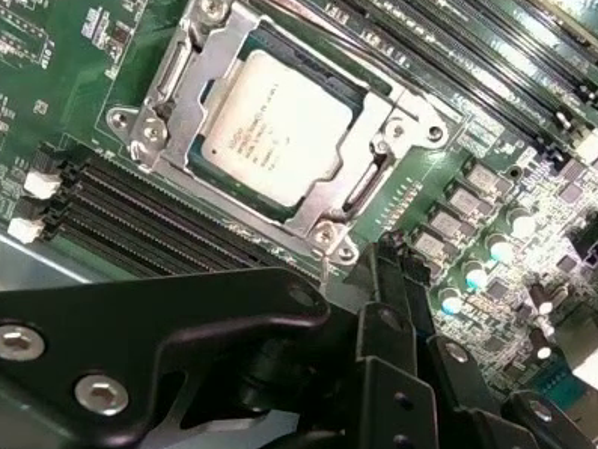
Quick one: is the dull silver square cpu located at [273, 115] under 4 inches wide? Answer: Yes
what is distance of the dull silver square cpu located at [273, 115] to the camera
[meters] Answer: 0.196 meters
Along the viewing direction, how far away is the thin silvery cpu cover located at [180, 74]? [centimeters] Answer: 19.2 centimeters
